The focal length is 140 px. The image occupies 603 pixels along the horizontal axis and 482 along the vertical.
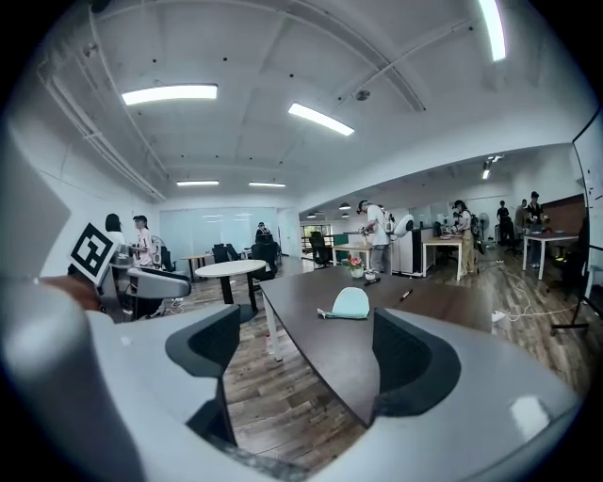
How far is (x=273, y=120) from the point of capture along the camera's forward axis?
8.447 ft

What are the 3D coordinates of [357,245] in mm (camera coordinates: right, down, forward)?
(1181, 136, 3023)

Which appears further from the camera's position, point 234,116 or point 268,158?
point 268,158

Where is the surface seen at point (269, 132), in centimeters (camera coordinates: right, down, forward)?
(-83.7, -263.2, 296.9)

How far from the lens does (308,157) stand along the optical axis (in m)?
4.323

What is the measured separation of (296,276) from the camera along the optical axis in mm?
1157

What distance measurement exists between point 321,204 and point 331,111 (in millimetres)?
2954

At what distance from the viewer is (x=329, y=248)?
3.487 m

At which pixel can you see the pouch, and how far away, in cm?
(351, 304), 55.9 cm

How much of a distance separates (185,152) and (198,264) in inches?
132.11

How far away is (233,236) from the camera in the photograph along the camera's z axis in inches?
188.64

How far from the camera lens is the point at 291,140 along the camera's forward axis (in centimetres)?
341.0

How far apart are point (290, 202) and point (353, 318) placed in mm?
5821

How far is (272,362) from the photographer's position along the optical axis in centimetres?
99.8

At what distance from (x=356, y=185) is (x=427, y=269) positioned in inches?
104.47

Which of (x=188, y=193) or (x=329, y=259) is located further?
(x=188, y=193)

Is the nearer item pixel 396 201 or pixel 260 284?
pixel 260 284

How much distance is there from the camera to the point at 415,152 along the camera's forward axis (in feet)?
6.742
